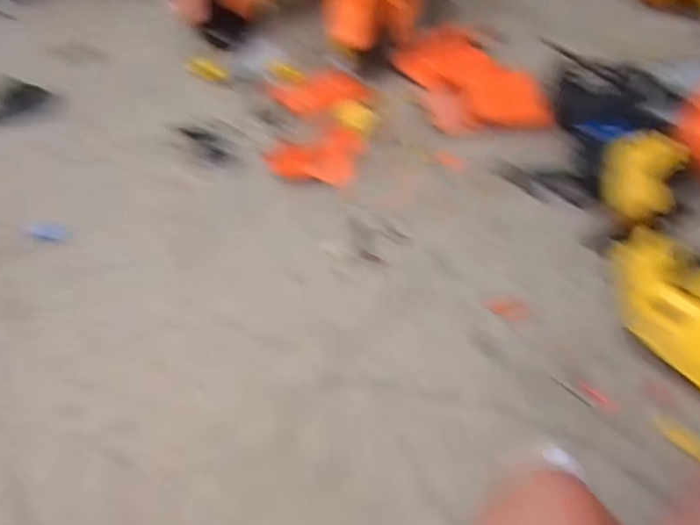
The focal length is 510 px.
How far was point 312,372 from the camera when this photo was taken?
1124 mm

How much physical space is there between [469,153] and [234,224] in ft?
2.523

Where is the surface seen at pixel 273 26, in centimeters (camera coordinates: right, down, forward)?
(-34.4, -105.7, 229.0)

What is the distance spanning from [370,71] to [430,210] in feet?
2.889

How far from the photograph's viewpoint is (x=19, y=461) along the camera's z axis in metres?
0.993

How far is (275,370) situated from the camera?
114.7 cm

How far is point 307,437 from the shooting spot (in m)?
1.019

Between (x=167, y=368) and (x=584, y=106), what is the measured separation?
142.0 cm

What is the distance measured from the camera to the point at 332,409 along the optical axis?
3.455 feet

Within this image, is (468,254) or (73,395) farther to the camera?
(468,254)

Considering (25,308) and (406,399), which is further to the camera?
(25,308)

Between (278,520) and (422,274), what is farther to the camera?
(422,274)

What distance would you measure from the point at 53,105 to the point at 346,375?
1.804 m

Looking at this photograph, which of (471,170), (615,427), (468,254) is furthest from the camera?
(471,170)

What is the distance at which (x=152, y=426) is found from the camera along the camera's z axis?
1.067 meters

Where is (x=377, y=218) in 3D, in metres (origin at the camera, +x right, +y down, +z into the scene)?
(0.074, -0.123, 1.438)

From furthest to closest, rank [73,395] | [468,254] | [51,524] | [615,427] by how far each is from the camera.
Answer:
[468,254] > [73,395] > [615,427] > [51,524]

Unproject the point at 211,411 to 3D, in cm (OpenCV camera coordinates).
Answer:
(-29.9, 32.1, 109.3)

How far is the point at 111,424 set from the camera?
3.522 ft

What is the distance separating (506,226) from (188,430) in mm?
884

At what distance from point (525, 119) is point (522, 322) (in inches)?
33.11

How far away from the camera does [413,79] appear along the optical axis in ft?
6.577

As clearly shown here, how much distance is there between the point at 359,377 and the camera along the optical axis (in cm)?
109.3
